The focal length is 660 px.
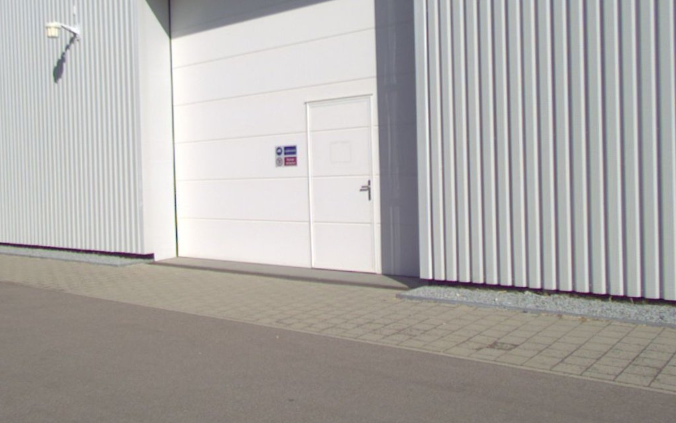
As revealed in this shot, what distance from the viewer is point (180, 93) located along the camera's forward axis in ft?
35.0

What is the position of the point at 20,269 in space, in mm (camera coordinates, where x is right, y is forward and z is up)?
(-5066, 10280, -903)

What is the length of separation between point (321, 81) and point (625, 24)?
3968mm

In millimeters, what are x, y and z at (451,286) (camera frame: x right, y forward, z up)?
(1232, 7481, -801)

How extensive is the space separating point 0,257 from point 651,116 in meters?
11.1

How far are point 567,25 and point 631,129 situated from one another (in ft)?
3.72

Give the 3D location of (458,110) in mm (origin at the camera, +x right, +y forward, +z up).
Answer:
(1261, 7079, 1036)

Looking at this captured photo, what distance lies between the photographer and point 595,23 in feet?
20.4

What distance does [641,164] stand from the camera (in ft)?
20.1

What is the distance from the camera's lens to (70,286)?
28.4 ft

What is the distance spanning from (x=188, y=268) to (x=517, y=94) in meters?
5.52

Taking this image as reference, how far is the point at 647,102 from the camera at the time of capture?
607cm

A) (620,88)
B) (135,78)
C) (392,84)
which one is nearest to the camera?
(620,88)

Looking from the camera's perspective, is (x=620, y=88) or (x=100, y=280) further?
(x=100, y=280)

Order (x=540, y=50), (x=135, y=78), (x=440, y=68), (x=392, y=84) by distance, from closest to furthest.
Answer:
(x=540, y=50)
(x=440, y=68)
(x=392, y=84)
(x=135, y=78)

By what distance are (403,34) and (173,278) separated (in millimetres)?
4317

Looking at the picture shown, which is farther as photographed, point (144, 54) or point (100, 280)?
point (144, 54)

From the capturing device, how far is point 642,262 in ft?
20.1

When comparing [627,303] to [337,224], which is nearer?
[627,303]

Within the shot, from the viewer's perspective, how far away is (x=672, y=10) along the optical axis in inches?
232

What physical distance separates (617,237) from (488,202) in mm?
1256

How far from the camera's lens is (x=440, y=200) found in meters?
7.29

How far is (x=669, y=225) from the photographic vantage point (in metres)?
6.05
